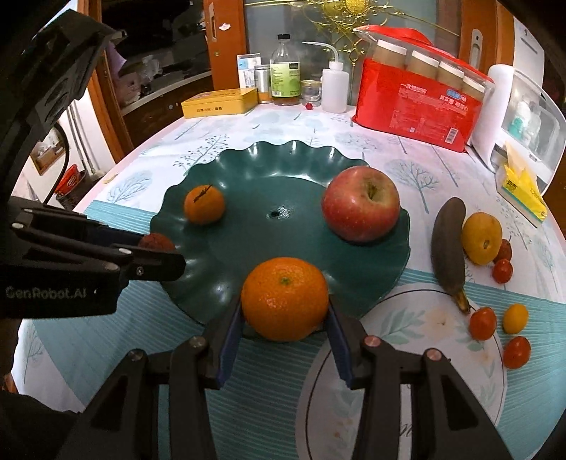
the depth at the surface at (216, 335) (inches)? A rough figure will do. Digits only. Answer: 3
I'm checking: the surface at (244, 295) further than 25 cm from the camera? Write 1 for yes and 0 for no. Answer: 0
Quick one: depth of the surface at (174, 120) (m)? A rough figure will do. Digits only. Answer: 1.21
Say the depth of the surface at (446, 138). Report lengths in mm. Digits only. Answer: 325
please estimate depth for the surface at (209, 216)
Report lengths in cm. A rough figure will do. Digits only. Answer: 19
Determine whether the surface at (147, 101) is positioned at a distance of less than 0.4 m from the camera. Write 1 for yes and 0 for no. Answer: 0
